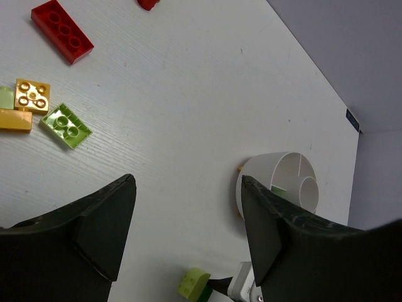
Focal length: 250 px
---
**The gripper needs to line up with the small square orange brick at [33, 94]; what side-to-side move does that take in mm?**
Left: 174 mm.

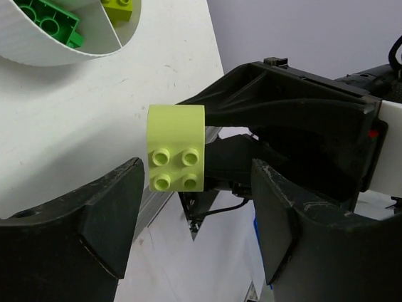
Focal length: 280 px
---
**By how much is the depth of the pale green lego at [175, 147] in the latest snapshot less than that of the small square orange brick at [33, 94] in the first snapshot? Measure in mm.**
115 mm.

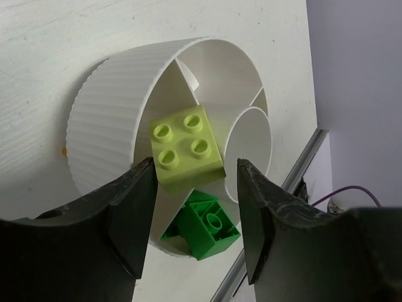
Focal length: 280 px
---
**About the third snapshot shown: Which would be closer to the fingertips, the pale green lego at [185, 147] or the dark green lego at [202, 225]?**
The pale green lego.

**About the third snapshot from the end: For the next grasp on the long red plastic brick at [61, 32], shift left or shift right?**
Left.

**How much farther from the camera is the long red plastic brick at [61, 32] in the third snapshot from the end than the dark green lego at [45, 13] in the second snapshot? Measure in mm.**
87 mm.

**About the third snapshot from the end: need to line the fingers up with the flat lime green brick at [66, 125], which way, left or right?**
Left.

